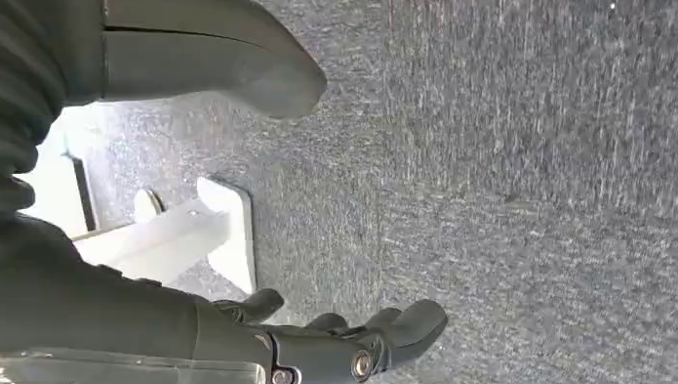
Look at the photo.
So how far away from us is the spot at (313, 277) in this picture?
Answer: Approximately 41.0in
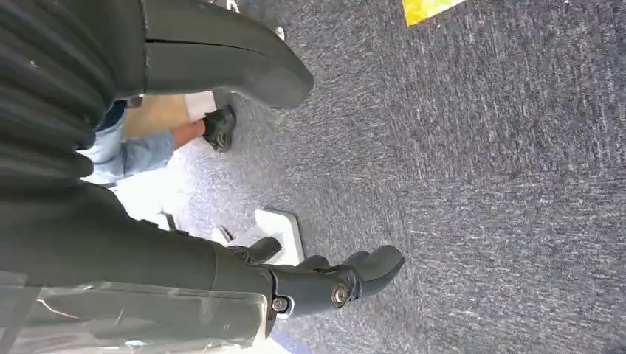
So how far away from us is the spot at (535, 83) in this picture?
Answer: Approximately 19.8in
